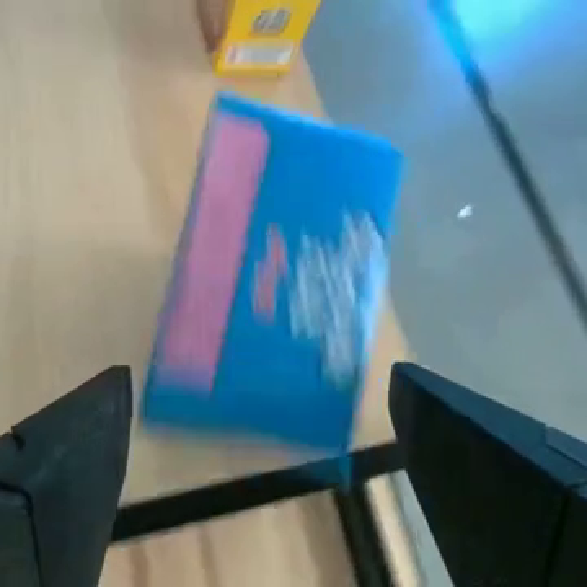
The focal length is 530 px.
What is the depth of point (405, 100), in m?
1.841
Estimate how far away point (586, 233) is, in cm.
174.9
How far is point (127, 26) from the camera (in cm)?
28.8
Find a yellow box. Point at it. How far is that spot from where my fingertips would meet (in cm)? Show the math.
Where the fingertips would meet: pixel (270, 382), depth ≈ 10.9 cm
Yellow box: pixel (253, 30), depth ≈ 27.0 cm
Ahead = object depth − fingertip depth = 27.0 − 10.9 = 16.1 cm
Right of the fingertips ≈ 0.7 cm
Down from the fingertips ≈ -15.3 cm
Distance = √(ahead² + right² + down²) = √(16.1² + 0.7² + (-15.3)²) = 22.2 cm
